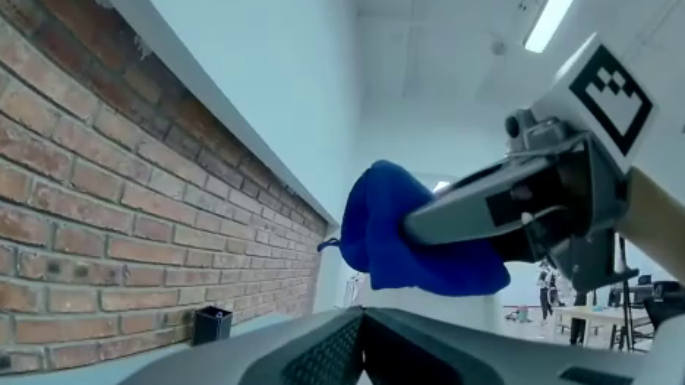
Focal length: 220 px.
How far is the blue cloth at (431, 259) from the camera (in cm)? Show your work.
Physical size ≈ 12.5 cm
Opposite edges: (348, 200), (482, 295)
Apparent size = √((482 − 348)² + (295 − 200)²) = 164 px
Distance = focal length × physical size ÷ apparent size = 220 × 12.5 ÷ 164 = 16.8 cm
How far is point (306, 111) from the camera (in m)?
0.99
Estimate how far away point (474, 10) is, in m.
1.49
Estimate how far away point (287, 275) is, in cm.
130.2
